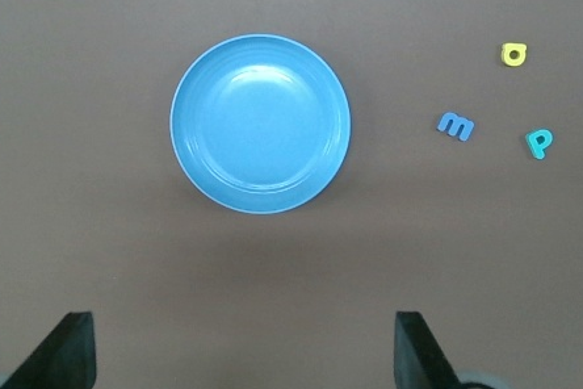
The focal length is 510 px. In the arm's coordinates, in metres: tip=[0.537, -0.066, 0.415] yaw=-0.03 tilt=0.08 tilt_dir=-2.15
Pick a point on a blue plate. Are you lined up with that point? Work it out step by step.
Blue plate: pixel (261, 114)
Going straight down, the gripper lands at: (284, 129)
Error right in the image ~ -0.024 m
Error up in the image ~ 0.016 m
Image right, in the arm's axes = (cos(yaw), sin(yaw)) = (cos(-0.03), sin(-0.03)) = (1.000, -0.030)
Image up, in the arm's axes = (-sin(yaw), cos(yaw)) = (0.030, 1.000)
Move = error right * image right + error up * image up = -0.024 * (1.000, -0.030) + 0.016 * (0.030, 1.000) = (-0.024, 0.017) m
Target = tip + move = (0.537, -0.066) + (-0.024, 0.017) = (0.513, -0.049) m
Length of the move = sqrt((-0.024)**2 + 0.017**2) = 0.029 m
Lined up (within 0.02 m)? 0.029 >= 0.02, so no
